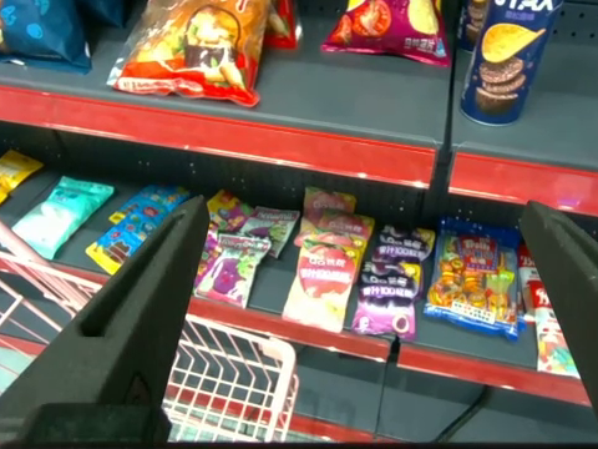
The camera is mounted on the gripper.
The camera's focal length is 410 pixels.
Say which is nearer to the lens: point (x=166, y=137) or point (x=5, y=115). Answer in JSON.

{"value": "point (x=166, y=137)"}

Say which is nearer to the lens: point (x=507, y=344) or point (x=277, y=253). Answer in JSON.

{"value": "point (x=507, y=344)"}

Between point (x=488, y=277) and point (x=517, y=252), how far is it in m? Roughly is fine. Answer in JSON.

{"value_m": 0.10}

